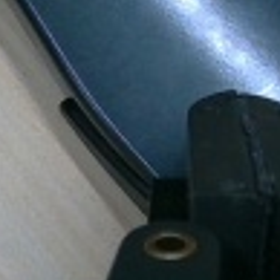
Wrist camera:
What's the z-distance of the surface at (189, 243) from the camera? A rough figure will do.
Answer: 7 cm
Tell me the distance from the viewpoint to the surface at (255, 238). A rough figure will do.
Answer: 7 cm
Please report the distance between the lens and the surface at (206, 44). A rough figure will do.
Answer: 12 cm
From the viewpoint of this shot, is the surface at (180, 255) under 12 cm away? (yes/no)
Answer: Yes
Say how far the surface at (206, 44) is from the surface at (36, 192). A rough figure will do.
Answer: 4 cm
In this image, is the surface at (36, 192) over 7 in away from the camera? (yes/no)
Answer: No
